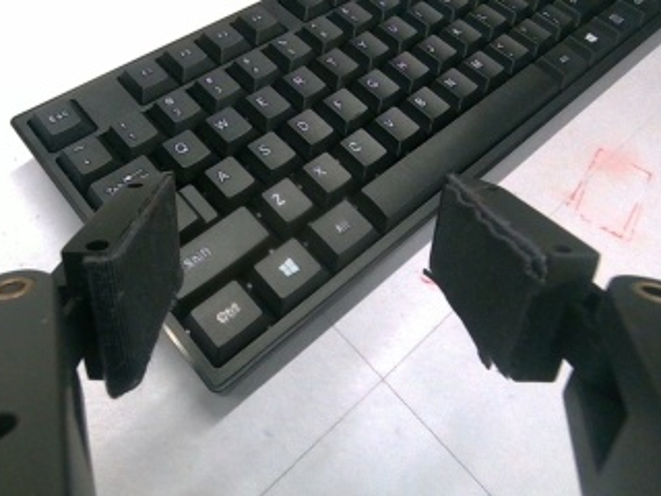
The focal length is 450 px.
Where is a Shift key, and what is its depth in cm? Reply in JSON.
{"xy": [217, 253], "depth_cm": 14.1}
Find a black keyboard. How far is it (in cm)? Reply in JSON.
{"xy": [310, 110], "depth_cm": 17.1}
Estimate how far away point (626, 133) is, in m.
0.205
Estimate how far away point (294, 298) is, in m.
0.138
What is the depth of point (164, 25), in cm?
22.2
